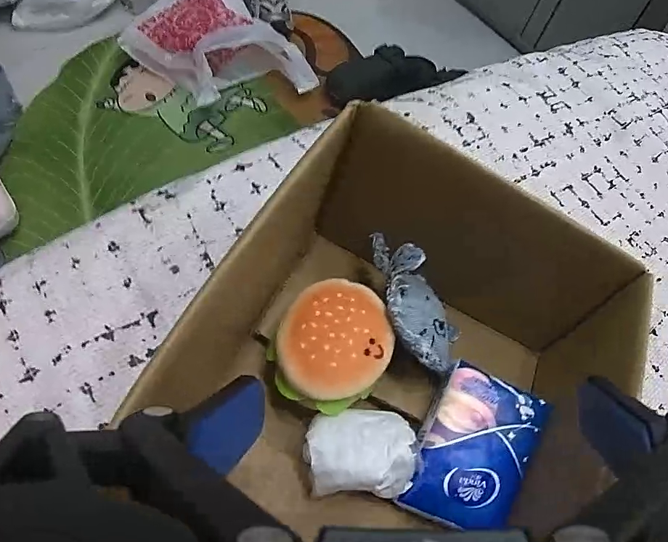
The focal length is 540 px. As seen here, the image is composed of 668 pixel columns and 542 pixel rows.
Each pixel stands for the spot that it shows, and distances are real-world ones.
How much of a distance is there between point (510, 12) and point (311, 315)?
1.411 metres

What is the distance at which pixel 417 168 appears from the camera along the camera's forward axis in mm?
232

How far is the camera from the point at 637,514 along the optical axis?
0.060 m

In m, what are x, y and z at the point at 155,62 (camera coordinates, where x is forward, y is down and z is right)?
(0.946, -0.389, -0.353)

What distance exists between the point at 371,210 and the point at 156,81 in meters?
0.867

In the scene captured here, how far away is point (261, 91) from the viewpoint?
994 millimetres

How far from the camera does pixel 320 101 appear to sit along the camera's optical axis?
101.3 centimetres

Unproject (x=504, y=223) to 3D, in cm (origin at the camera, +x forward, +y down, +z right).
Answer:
(23.1, -2.1, 7.5)

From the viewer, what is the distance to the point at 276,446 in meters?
0.228

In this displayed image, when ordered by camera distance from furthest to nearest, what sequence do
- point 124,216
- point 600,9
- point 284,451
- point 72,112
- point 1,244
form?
1. point 600,9
2. point 72,112
3. point 1,244
4. point 124,216
5. point 284,451

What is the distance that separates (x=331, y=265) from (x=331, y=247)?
1.1cm

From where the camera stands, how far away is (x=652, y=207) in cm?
37.6

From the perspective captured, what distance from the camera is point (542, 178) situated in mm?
365

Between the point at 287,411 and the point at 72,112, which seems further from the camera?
the point at 72,112

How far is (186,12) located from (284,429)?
95.6 cm

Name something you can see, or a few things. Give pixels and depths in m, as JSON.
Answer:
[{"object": "open cardboard box", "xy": [488, 199], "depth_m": 0.226}, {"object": "plush burger", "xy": [333, 340], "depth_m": 0.222}, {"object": "green leaf rug", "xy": [88, 148], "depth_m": 0.860}, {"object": "grey-blue plush fish", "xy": [419, 311], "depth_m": 0.239}, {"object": "blue tissue pack", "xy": [481, 456], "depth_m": 0.218}]

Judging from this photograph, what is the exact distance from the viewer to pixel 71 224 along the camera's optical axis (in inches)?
30.45

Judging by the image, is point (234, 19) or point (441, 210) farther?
point (234, 19)
